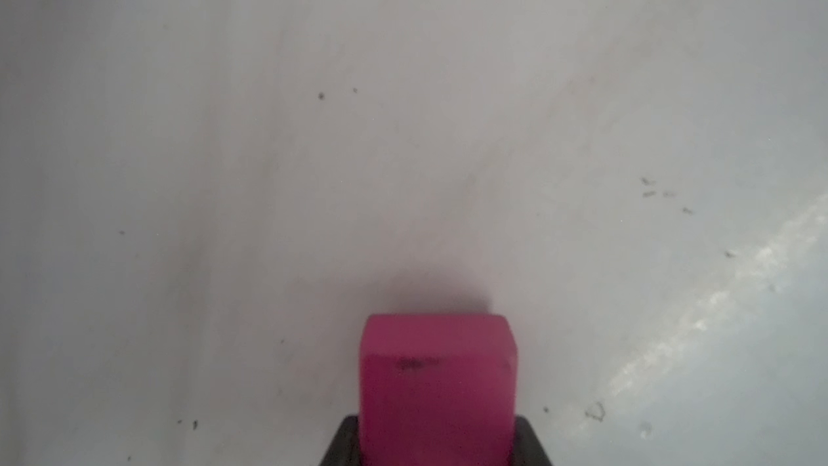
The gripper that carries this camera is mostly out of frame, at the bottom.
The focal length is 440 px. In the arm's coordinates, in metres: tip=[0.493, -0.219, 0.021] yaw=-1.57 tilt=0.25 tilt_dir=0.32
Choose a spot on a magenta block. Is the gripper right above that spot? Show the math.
Magenta block: pixel (435, 369)
Where the gripper would land: (435, 443)
Error right in the picture ≈ 0.001 m
Error up in the picture ≈ 0.025 m
Picture right, in the arm's axes = (cos(yaw), sin(yaw)) = (cos(-1.57), sin(-1.57)) = (0.001, -1.000)
Picture up, in the arm's axes = (-sin(yaw), cos(yaw)) = (1.000, 0.001)
Move = error right × picture right + error up × picture up = 0.001 × (0.001, -1.000) + 0.025 × (1.000, 0.001) = (0.025, -0.001) m
New position = tip + move = (0.493, -0.219) + (0.025, -0.001) = (0.518, -0.220) m
Distance to move = √(0.025² + (-0.001)²) = 0.025 m
Lined up (within 0.02 m)? 0.025 ≥ 0.02, so no
